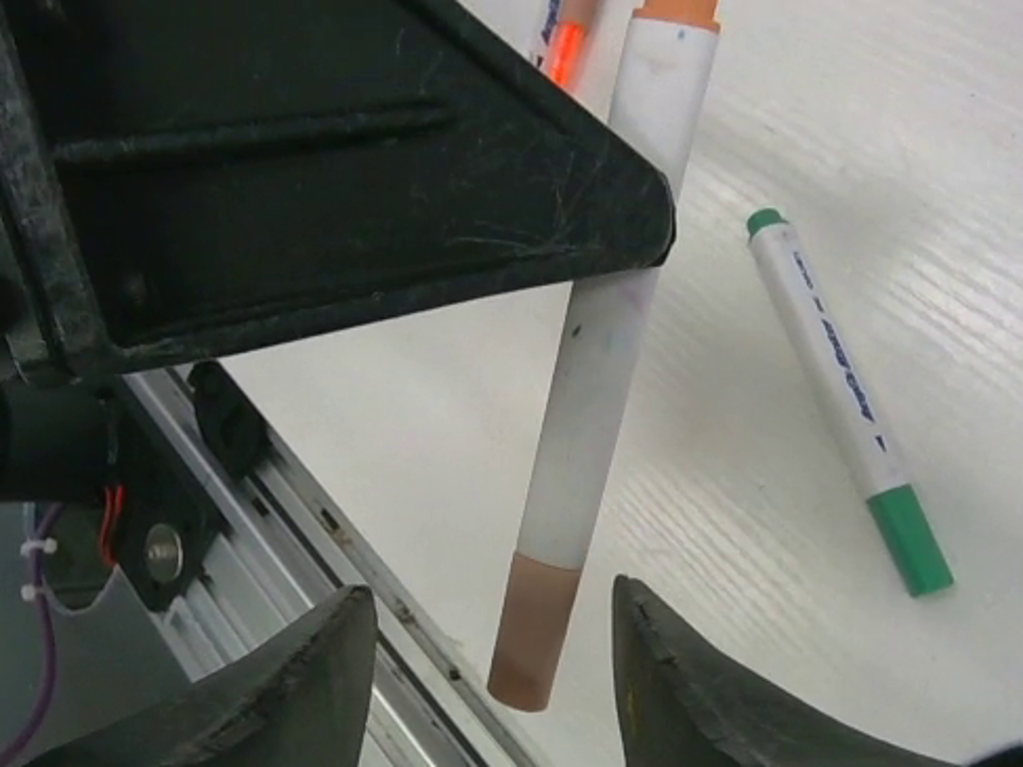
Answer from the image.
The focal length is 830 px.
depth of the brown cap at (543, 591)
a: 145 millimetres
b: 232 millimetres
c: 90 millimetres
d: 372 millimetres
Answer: a
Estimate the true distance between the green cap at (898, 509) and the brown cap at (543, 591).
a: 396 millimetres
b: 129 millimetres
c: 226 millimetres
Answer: b
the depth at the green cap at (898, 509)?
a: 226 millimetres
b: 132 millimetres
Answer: a
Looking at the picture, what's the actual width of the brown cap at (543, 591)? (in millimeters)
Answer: 11 millimetres
